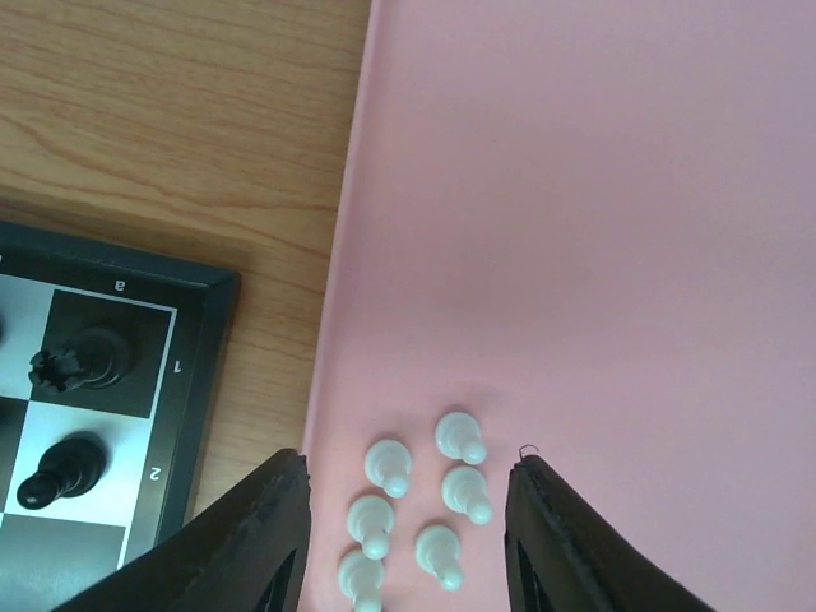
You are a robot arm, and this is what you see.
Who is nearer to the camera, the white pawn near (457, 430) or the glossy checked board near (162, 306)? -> the glossy checked board
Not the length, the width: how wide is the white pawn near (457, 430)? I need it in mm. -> 15 mm
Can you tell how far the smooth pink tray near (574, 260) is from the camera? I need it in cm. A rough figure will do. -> 18 cm
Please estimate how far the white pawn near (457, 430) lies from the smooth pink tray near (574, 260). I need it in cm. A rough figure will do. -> 7 cm
